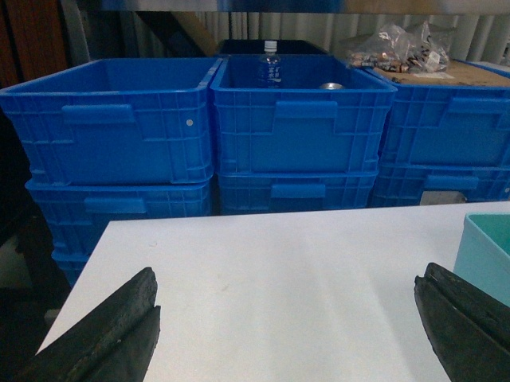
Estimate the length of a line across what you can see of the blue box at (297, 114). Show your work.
Real span ≈ 29.3 cm
Opposite edges: (217, 114), (386, 114)
Span in pixels = 386 − 217 = 169 px
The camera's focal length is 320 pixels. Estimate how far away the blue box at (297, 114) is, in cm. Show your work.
Distance from the camera = focal length × real span ÷ span in pixels = 320 × 29.3 ÷ 169 = 55.5 cm
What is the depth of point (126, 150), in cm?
52.0
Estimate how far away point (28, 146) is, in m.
0.514
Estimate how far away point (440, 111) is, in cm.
59.6
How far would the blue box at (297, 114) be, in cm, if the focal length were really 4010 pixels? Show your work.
Distance from the camera = focal length × real span ÷ span in pixels = 4010 × 29.3 ÷ 169 = 695.2 cm
